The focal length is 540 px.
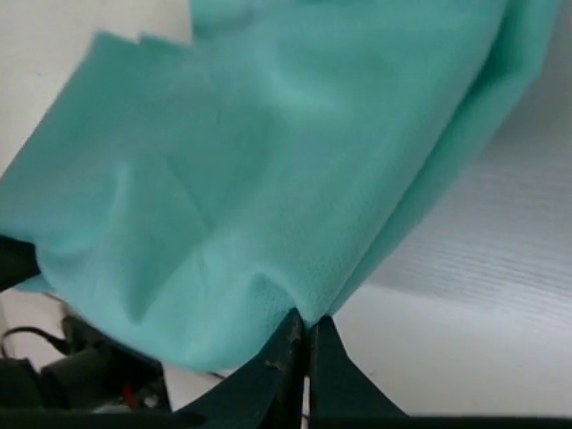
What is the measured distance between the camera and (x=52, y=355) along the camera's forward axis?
2.164 feet

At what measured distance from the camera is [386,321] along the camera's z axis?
292 mm

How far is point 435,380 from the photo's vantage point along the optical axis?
27.8 centimetres

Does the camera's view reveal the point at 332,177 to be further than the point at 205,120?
No

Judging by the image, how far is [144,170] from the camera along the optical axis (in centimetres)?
24.1

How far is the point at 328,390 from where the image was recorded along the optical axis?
8.7cm

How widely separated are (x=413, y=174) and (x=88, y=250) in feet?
0.452

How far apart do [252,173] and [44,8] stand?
354 mm

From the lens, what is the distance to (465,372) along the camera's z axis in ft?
0.863

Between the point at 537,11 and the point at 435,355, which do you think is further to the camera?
the point at 435,355

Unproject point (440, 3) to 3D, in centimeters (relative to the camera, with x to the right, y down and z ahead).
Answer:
(5.9, -8.1, 20.5)

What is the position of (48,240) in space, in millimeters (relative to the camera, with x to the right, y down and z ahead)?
(-106, 12, 247)

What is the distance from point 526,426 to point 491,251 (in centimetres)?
22.3

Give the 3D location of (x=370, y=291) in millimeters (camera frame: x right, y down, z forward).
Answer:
(48, 43, 296)

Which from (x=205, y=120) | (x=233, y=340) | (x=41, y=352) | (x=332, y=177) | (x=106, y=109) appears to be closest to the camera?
(x=233, y=340)

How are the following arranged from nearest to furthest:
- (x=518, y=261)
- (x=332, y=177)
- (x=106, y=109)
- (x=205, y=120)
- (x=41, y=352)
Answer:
(x=332, y=177)
(x=518, y=261)
(x=205, y=120)
(x=106, y=109)
(x=41, y=352)

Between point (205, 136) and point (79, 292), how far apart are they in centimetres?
8.6

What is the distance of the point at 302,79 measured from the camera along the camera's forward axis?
238 millimetres

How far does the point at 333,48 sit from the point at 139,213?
0.107 metres

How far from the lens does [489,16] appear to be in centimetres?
19.4

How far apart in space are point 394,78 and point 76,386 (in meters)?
0.436

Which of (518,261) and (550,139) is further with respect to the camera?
(518,261)

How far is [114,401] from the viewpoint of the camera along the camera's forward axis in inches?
20.84
